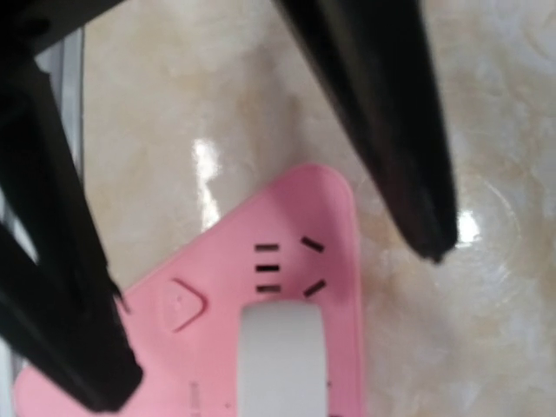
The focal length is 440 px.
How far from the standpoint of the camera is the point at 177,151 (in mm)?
185

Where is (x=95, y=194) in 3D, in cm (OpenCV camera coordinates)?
(-8.0, -0.7, 19.1)

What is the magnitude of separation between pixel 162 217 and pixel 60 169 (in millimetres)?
101

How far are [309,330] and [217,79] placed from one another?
0.14 metres

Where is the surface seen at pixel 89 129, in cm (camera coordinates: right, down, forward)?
(-8.7, -3.7, 19.7)

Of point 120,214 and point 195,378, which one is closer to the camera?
point 195,378

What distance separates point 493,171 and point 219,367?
12.0 cm

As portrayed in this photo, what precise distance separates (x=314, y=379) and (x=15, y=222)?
0.18 m

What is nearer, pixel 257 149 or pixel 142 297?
pixel 142 297

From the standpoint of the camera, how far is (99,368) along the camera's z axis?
0.200ft

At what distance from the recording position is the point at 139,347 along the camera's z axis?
13.1cm

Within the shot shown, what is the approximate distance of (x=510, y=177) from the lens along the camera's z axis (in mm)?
155

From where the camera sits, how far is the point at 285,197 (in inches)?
5.47

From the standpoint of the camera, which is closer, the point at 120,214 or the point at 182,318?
the point at 182,318

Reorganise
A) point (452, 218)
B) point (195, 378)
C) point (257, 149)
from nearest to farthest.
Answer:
point (452, 218) < point (195, 378) < point (257, 149)

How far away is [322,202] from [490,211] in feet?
0.22

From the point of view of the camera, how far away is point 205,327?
131mm

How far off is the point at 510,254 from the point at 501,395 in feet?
0.17

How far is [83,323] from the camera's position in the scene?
6.3 centimetres

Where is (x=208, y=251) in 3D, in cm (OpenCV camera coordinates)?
(-2.0, 1.3, 13.6)

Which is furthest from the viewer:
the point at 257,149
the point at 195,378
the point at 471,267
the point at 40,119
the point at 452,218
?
the point at 257,149

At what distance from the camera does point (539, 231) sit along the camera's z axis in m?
0.15

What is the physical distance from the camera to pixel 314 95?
0.580ft
